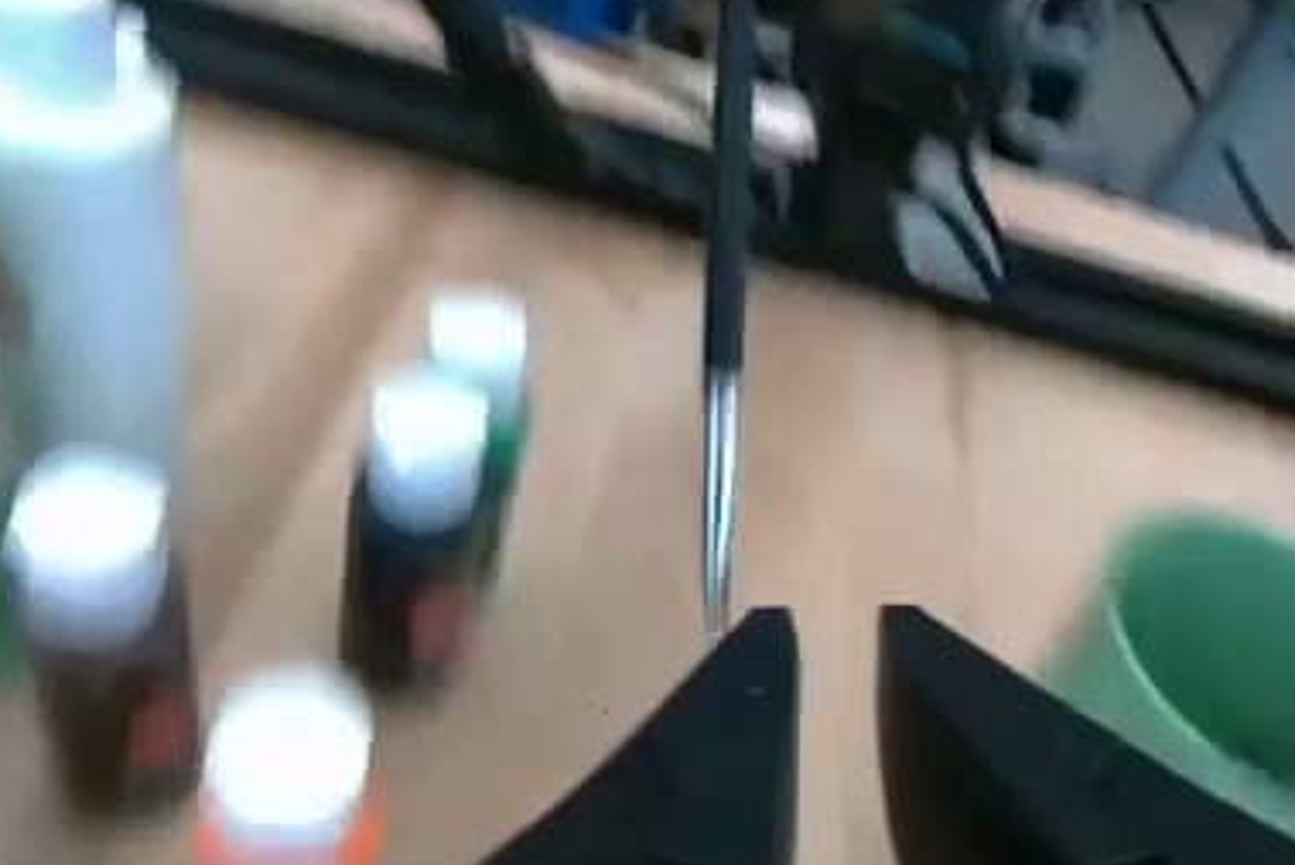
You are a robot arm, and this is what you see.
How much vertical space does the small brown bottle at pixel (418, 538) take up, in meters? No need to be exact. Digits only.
0.10
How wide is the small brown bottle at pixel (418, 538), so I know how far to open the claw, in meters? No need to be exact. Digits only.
0.03
